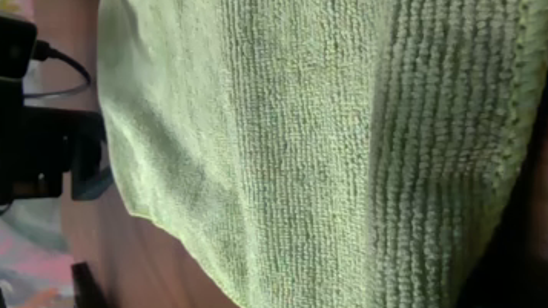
Of pixel (x=421, y=232) and the cloth at (x=346, y=92), which is a longer way from the camera?
Options: pixel (x=421, y=232) | the cloth at (x=346, y=92)
the cloth at (x=346, y=92)
depth of pixel (x=26, y=252)
Options: 122 centimetres | 241 centimetres | 477 centimetres
122 centimetres
How much is the distance from the cloth at (x=346, y=92) to pixel (x=26, y=252)?
Options: 274 centimetres | 131 centimetres
131 centimetres
Can you tell how far pixel (x=171, y=199) is from the camera?
Options: 41 centimetres | 12 centimetres | 76 centimetres | 22 centimetres
22 centimetres
Depth check: which is nearer the camera, pixel (x=327, y=221) or pixel (x=146, y=262)?
Options: pixel (x=146, y=262) | pixel (x=327, y=221)
pixel (x=327, y=221)
Give me the depth of pixel (x=115, y=232).
Options: 10 centimetres | 42 centimetres | 84 centimetres | 21 centimetres
42 centimetres
what is distance of pixel (x=275, y=209) to the camera
Options: 31 centimetres | 21 centimetres | 15 centimetres
15 centimetres
